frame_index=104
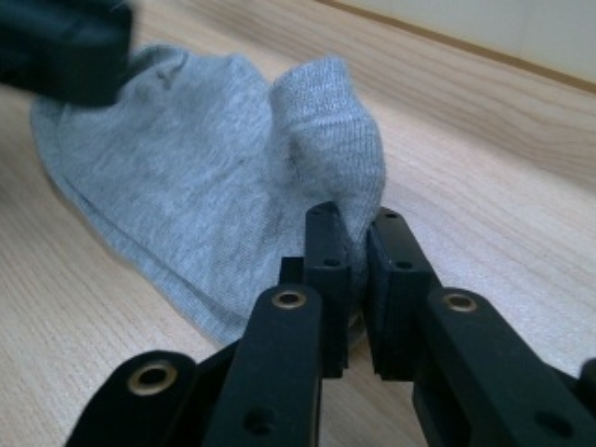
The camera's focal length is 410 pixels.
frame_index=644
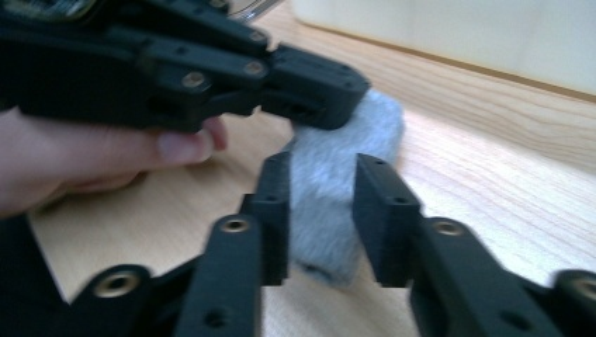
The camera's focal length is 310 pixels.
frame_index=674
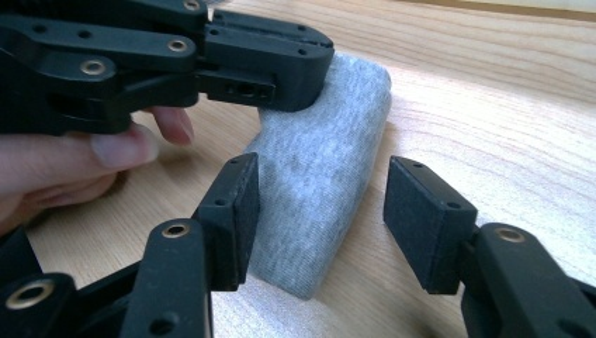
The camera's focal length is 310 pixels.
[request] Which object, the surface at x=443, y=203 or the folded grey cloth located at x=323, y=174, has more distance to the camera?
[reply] Farther: the folded grey cloth located at x=323, y=174
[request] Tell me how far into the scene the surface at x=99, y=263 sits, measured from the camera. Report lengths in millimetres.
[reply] Approximately 144 mm.
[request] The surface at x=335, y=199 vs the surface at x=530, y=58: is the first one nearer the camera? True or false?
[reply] True
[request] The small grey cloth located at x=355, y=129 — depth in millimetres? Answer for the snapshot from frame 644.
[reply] About 113 mm.
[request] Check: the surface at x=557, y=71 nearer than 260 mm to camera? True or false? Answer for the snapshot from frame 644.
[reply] True
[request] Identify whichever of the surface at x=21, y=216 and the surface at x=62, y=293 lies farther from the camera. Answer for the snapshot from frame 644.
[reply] The surface at x=21, y=216, it's more distant.
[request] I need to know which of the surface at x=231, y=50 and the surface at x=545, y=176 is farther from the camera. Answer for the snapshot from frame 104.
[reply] The surface at x=231, y=50 sits farther back.
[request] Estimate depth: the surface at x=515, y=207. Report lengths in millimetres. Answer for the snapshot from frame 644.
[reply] 120 mm, roughly.
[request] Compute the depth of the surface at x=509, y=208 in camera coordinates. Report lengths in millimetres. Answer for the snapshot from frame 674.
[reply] 96 mm.
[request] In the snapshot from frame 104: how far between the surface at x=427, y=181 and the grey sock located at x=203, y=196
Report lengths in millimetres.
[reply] That's roughly 73 mm.
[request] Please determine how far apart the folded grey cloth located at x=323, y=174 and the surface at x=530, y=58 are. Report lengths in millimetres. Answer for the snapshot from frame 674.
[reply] That's roughly 98 mm.
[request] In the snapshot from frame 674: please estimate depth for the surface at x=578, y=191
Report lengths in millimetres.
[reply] Looks like 92 mm.
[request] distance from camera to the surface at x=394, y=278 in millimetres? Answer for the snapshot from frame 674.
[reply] Approximately 98 mm.
